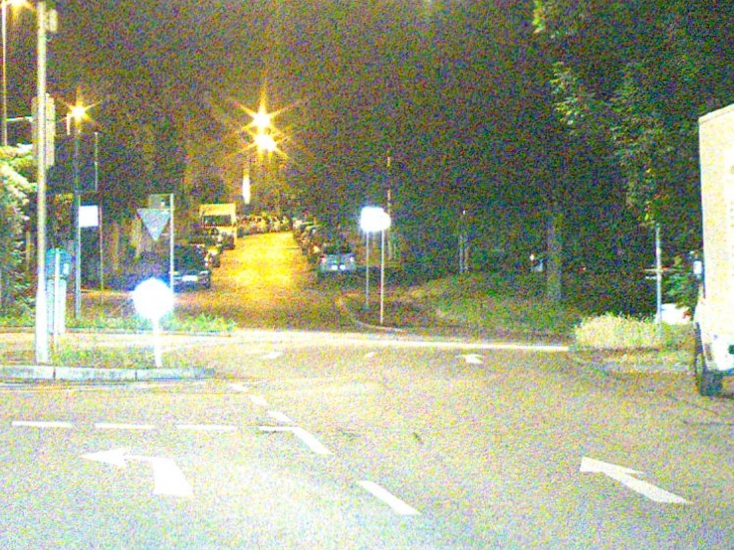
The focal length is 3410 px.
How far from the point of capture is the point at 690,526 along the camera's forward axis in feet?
63.9

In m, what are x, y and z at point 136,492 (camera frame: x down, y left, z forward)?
(1.33, 1.42, 21.01)

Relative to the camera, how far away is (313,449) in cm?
2648

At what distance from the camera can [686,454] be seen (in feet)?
88.9

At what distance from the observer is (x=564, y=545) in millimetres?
18025

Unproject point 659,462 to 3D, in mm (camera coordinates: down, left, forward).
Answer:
(1424, -2228, 26043)

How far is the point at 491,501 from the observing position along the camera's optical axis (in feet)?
70.2

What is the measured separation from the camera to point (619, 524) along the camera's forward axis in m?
19.6

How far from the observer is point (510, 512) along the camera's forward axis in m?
20.4

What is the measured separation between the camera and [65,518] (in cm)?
1934

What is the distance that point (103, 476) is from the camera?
22.7 metres
